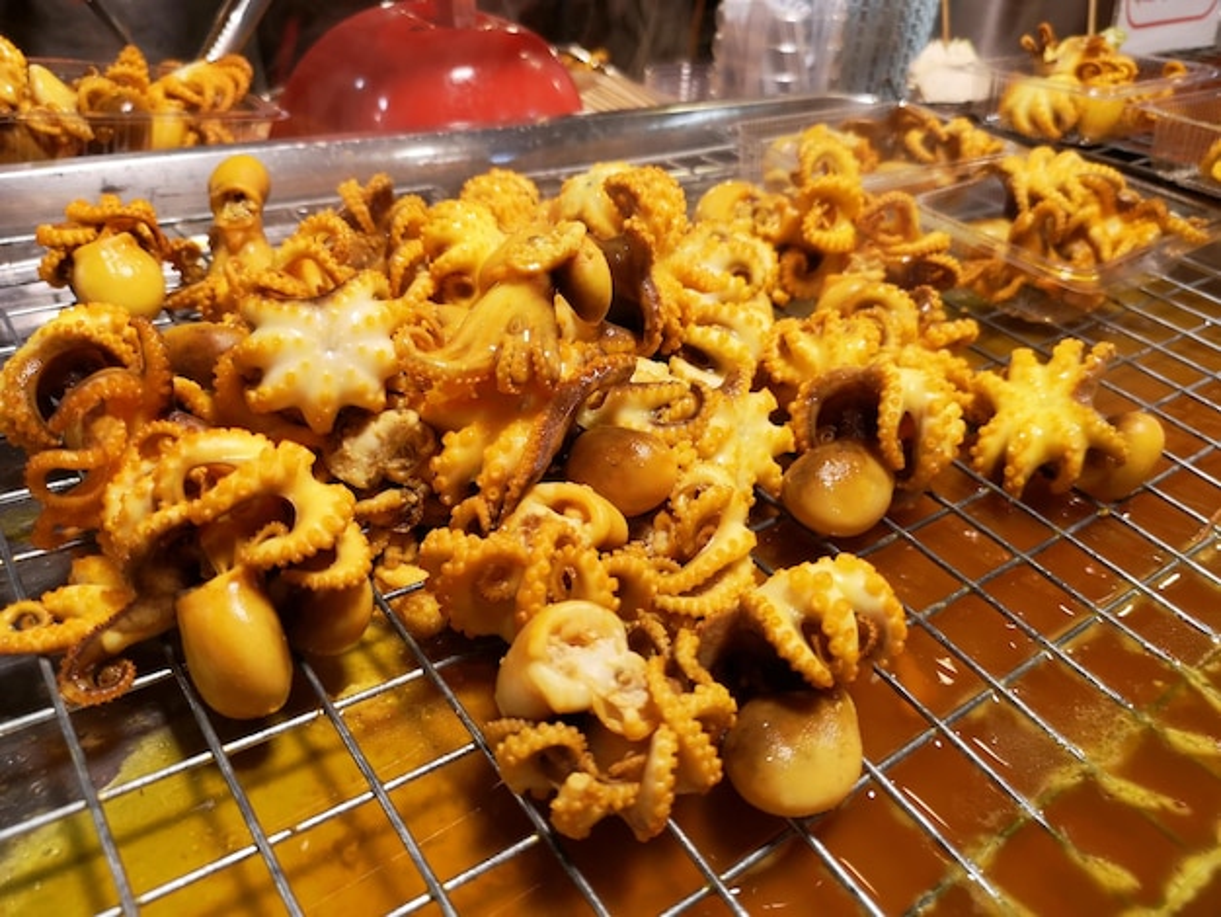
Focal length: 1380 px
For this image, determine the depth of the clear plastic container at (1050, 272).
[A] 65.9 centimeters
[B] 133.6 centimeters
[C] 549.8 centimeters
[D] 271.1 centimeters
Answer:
[A]
